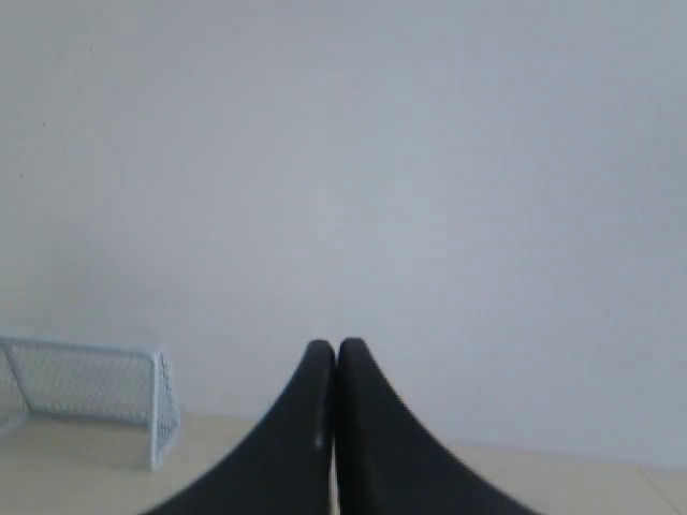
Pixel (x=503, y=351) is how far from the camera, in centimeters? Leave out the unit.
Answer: 68.8
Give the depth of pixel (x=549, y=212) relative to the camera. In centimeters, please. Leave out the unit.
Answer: 64.8
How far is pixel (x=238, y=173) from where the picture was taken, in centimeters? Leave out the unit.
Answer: 66.3
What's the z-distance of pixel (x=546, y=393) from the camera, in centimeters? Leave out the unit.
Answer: 69.4
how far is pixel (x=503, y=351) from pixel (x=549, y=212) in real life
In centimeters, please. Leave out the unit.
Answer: 18.7
